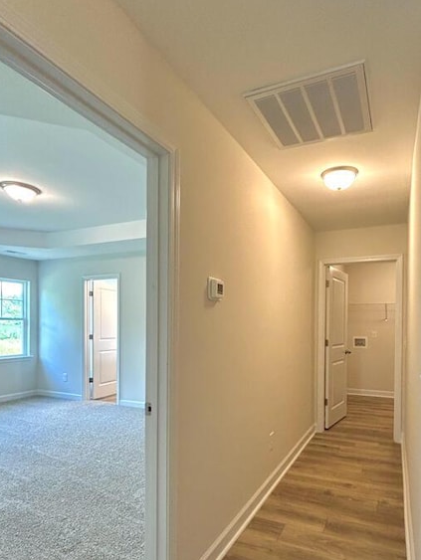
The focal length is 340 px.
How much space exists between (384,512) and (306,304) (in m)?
2.20

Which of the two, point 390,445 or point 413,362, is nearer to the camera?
point 413,362

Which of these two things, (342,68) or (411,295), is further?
(411,295)

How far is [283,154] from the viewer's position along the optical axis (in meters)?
2.45

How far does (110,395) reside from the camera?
6.48m

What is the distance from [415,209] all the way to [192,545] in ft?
7.59

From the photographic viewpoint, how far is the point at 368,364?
5.93 meters

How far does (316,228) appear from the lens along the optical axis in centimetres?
417

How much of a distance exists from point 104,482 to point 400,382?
323 cm

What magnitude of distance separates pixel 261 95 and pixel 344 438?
352 centimetres

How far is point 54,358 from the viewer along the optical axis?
629cm

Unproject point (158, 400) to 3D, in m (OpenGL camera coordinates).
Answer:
(-0.22, -0.54, -1.49)

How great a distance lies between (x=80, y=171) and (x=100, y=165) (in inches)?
11.3

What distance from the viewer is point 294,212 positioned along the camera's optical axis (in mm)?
3463

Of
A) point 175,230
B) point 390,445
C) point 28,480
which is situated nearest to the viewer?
point 175,230

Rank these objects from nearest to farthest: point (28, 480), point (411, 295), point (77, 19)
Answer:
1. point (77, 19)
2. point (411, 295)
3. point (28, 480)

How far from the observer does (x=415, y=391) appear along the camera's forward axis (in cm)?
181

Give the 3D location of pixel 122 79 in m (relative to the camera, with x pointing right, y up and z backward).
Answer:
(-0.31, 0.73, -1.45)

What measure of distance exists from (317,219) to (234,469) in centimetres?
280

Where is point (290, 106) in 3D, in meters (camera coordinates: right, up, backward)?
(0.44, 0.90, -1.94)

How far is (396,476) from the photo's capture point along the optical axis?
2600 millimetres

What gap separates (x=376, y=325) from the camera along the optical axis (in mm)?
6019
